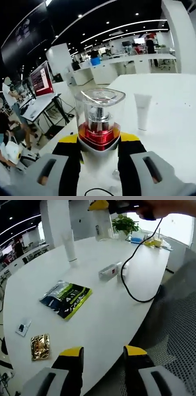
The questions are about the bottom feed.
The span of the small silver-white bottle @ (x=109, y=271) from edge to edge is 1.7 in.
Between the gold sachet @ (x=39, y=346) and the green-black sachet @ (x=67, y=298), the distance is 6.2 in.
